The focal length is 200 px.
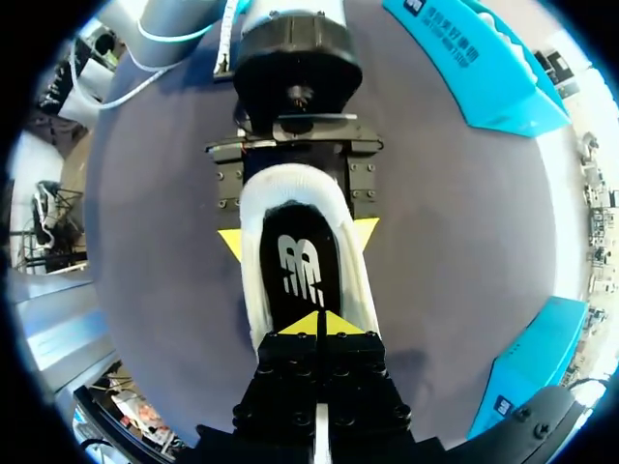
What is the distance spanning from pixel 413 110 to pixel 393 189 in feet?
0.39

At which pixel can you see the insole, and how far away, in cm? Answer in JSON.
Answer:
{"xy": [295, 266], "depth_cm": 15.2}

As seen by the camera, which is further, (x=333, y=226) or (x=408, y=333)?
(x=408, y=333)

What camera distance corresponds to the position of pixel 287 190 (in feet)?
0.26

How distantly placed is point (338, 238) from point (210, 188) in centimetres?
15.5

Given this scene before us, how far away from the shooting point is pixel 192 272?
18.1 cm

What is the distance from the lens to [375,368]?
2.61 inches

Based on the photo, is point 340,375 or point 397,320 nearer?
point 340,375

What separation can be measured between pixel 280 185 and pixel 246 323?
0.17 meters

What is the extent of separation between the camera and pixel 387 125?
200mm

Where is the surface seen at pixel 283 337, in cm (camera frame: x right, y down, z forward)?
(-1.8, 4.5, 8.2)

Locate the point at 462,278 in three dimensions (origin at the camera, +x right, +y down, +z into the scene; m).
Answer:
(0.177, 0.052, 0.211)

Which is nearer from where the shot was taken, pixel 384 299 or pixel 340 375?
pixel 340 375

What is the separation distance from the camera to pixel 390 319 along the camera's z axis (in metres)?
0.20

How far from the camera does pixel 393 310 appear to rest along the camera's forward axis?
202 millimetres

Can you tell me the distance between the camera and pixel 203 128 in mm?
180

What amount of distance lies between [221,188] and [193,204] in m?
0.08

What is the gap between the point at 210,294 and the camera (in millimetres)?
183
